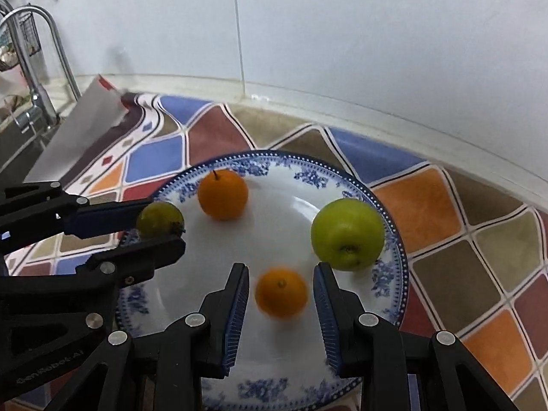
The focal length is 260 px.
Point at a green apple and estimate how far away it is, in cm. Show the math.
Pixel: (348, 234)
Endpoints: (310, 234), (384, 234)
Apparent size = 384 - 310 = 74 px
Physical size ≈ 4.8 cm
Distance from the camera = focal length × physical size / apparent size = 260 × 4.8 / 74 = 16.9 cm
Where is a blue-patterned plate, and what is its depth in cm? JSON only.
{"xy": [395, 247], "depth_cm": 17.8}
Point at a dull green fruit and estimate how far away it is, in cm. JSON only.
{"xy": [160, 217], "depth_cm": 13.4}
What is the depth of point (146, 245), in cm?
11.6
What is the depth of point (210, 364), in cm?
6.3
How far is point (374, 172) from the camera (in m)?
0.219
